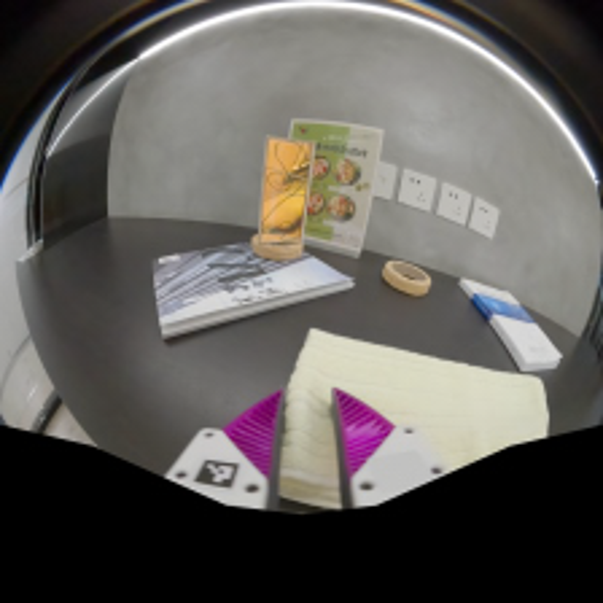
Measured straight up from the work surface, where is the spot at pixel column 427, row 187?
approximately 20.7 centimetres
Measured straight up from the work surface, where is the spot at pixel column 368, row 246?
approximately 1.6 centimetres
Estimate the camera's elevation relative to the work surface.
approximately 18.2 centimetres
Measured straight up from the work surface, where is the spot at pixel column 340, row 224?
approximately 6.6 centimetres
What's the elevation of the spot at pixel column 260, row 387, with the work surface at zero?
approximately 0.0 centimetres
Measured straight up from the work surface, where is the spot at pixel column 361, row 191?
approximately 15.2 centimetres
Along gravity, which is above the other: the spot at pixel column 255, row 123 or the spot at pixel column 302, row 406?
the spot at pixel column 255, row 123
